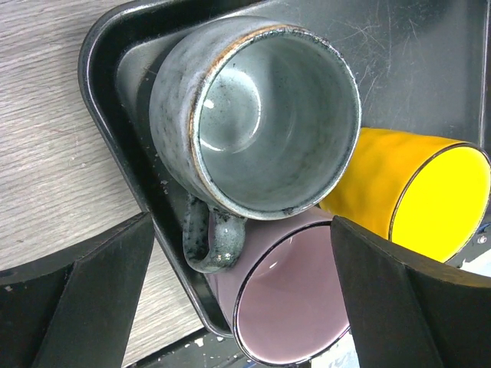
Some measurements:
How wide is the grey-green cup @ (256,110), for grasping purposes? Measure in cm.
9.2

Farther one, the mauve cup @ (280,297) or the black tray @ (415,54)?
black tray

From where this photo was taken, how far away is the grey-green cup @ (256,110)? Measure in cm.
19.5

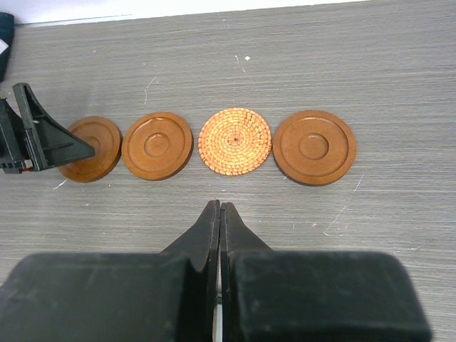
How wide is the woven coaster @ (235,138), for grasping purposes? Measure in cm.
10.4

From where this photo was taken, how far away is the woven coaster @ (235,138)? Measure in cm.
40.4

